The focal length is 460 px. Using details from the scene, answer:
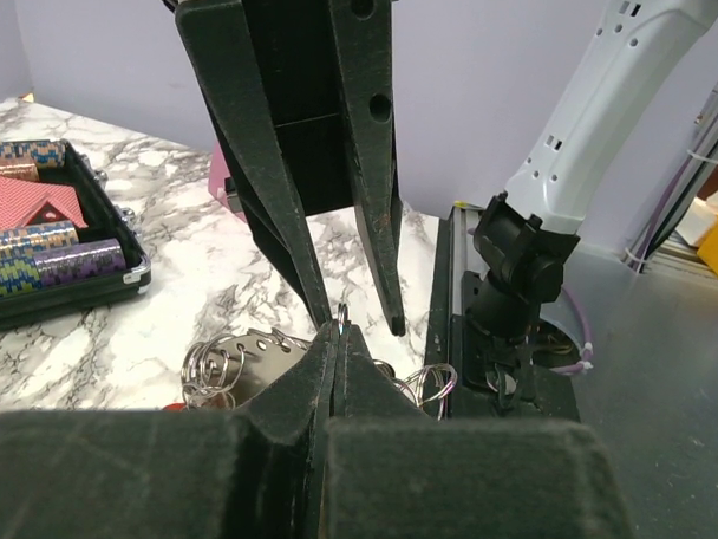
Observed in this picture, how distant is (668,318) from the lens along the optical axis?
0.618 meters

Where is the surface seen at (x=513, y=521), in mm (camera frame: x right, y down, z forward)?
(10, 16, 29)

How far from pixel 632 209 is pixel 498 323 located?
1.245 ft

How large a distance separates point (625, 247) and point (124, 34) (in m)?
0.848

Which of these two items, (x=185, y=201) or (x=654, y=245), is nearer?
(x=185, y=201)

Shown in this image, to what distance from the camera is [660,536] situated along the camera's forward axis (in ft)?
1.135

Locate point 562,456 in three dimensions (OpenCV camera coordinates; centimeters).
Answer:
(1.4, 1.3, 3.1)

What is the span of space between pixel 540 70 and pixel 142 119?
628 mm

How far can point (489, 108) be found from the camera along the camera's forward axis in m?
0.670

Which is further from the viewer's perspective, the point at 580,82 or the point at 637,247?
the point at 637,247

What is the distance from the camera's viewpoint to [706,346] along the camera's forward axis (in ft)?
1.902

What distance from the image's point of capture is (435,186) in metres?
0.749

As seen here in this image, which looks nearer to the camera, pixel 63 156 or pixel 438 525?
pixel 438 525

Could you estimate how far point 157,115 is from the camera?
0.767 m

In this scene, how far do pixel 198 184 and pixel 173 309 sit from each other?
26.2cm

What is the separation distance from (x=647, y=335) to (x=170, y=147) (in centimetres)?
72.6

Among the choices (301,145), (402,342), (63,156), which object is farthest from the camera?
(63,156)

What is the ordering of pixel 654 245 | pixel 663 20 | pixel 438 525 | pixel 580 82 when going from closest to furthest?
1. pixel 438 525
2. pixel 663 20
3. pixel 580 82
4. pixel 654 245

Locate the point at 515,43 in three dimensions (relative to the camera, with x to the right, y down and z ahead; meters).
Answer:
(0.209, -0.302, 0.619)

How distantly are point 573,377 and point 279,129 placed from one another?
42.7 cm

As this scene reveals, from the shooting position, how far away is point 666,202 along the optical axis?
0.665 m

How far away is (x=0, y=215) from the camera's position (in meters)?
0.442

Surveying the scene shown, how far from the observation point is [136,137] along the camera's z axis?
2.368 feet
